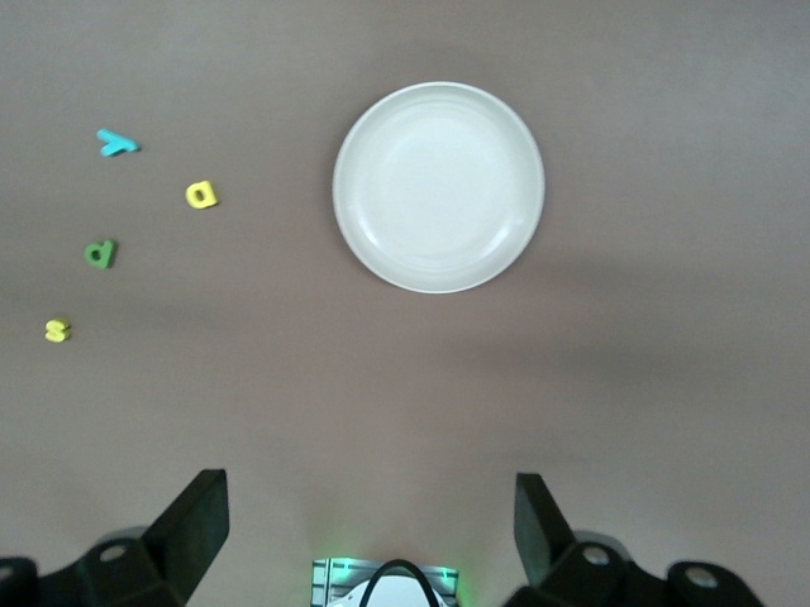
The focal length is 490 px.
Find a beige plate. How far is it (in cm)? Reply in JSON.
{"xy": [438, 186], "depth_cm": 48.1}
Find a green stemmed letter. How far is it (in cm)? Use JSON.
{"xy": [100, 252], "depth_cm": 50.6}
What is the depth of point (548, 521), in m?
0.118
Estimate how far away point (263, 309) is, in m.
0.528
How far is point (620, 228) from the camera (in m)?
0.497
